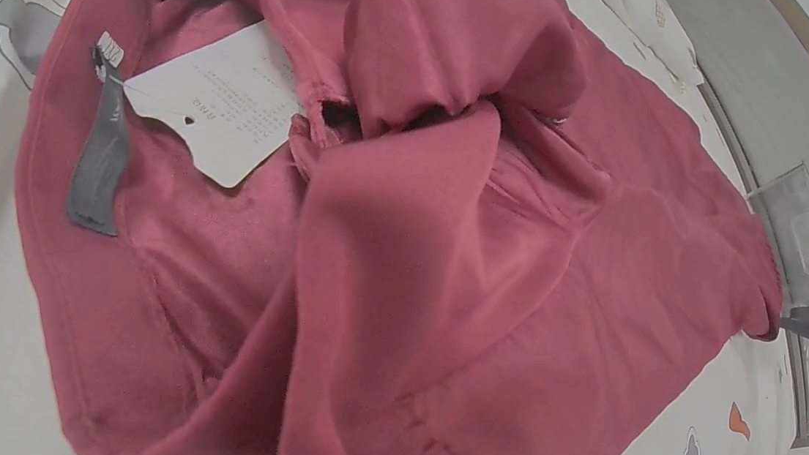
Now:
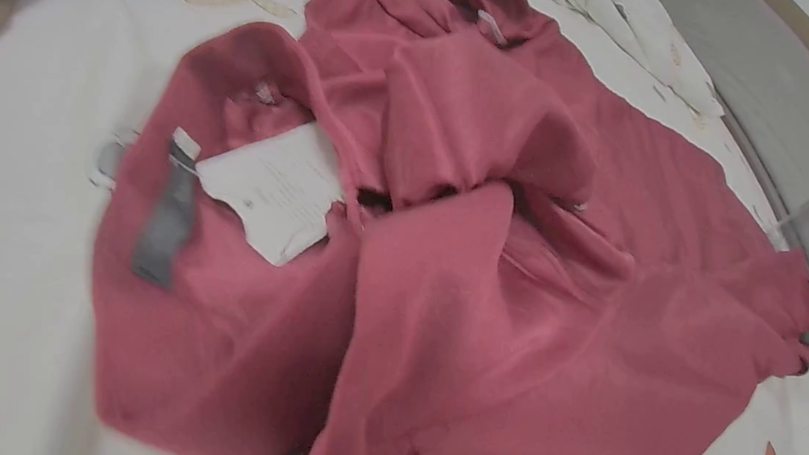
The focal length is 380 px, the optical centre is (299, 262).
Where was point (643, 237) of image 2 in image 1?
[618, 167]
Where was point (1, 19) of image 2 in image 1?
out of view
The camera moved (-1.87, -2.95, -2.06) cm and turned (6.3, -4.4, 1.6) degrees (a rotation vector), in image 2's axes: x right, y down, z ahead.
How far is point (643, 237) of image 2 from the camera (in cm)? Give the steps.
Match in image 1: (618, 167)
Lens distortion: too large to triangulate
Estimated depth: about 20.9 cm
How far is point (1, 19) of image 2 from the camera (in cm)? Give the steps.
Match in image 1: out of view, so can't triangulate
Estimated depth: about 16.1 cm
